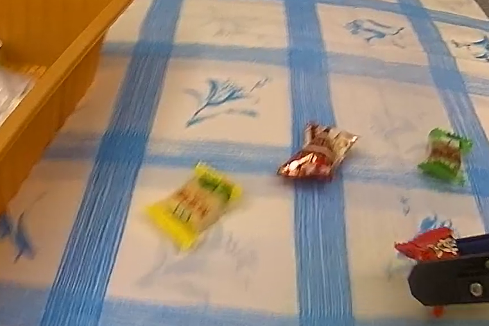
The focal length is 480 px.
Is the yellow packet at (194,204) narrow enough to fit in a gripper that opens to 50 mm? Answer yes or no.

Yes

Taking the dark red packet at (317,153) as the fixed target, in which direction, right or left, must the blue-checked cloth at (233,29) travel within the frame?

Right

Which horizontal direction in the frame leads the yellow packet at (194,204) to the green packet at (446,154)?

Right

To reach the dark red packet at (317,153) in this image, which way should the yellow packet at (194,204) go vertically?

Up

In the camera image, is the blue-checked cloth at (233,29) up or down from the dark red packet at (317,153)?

Up

